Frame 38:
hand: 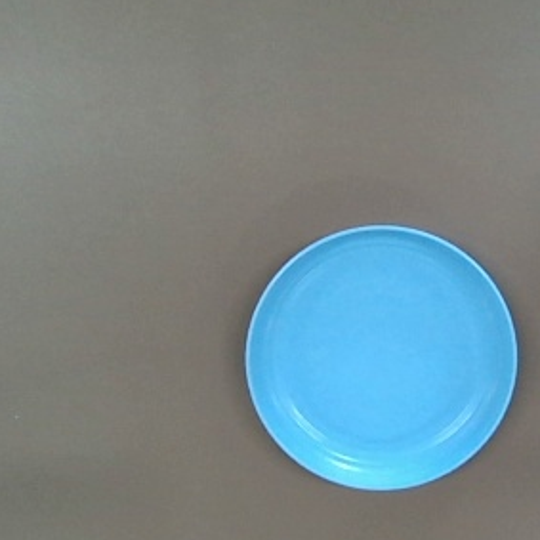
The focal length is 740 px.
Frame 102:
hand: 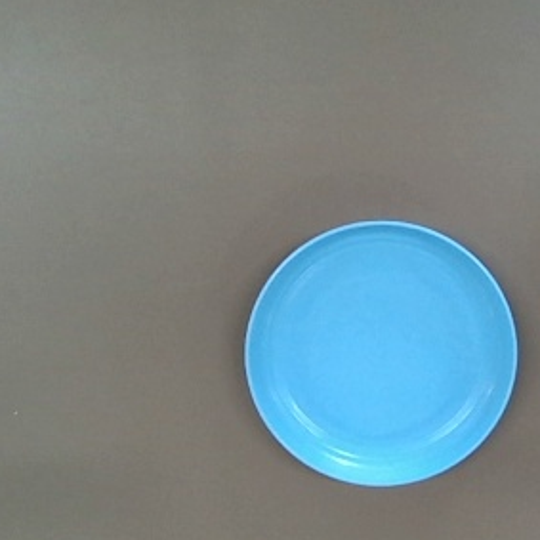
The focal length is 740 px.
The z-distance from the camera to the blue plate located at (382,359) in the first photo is 55.6 cm.
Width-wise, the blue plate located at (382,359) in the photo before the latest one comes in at 20.0 cm.
